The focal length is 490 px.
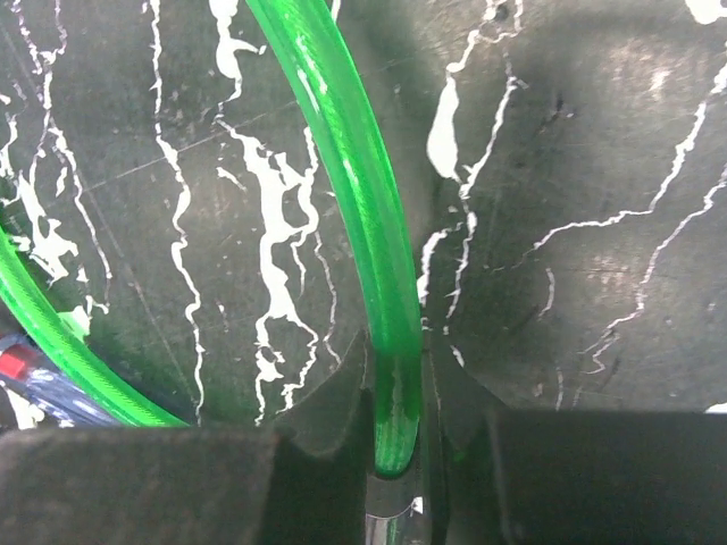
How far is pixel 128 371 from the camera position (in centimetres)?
21.5

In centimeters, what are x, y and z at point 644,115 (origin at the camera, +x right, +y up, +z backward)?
(7.3, 4.1, -12.1)

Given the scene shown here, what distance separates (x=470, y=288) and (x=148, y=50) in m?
0.125

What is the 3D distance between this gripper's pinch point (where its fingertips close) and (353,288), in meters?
0.024

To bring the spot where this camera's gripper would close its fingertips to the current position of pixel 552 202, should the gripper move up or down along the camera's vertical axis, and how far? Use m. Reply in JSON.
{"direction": "up", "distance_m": 0.039}

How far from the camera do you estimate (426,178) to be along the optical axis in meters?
0.145

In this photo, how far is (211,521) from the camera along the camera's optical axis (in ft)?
0.102

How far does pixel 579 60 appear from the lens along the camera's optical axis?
121 millimetres

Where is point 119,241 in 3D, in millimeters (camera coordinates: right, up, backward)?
(-89, 11, -191)

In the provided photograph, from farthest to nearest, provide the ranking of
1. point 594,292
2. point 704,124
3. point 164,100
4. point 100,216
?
point 100,216 → point 164,100 → point 594,292 → point 704,124

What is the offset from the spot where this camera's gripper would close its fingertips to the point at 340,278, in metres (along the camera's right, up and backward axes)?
(-0.014, 0.017, -0.017)

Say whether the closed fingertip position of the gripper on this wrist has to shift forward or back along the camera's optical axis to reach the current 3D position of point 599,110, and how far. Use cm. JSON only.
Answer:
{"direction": "back", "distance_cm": 2.5}

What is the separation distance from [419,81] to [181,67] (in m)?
0.076

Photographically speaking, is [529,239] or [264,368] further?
[264,368]

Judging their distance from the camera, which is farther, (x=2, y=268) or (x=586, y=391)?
(x=2, y=268)

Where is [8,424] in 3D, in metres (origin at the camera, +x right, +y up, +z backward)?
(-0.173, -0.074, -0.255)

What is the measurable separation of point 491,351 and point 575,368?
0.027m

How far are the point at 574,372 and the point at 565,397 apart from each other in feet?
0.033

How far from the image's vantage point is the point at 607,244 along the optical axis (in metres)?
0.135

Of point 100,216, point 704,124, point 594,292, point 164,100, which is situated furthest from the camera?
point 100,216

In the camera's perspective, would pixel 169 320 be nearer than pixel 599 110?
No

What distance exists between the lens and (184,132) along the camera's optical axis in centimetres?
16.6

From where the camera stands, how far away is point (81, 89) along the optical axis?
0.172 m

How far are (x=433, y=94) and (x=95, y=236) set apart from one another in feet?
0.450

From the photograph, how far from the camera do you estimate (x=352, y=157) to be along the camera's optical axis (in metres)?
0.101

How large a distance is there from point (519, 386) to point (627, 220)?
0.208 feet

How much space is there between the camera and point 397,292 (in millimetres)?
113
